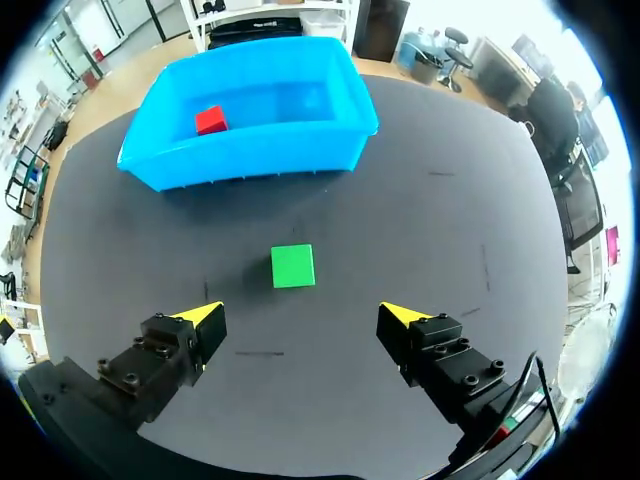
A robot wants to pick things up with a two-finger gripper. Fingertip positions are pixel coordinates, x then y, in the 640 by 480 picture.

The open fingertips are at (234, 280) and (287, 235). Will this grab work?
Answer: No

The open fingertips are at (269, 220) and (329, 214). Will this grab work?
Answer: No

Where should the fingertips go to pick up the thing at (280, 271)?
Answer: [[262, 270], [325, 267]]

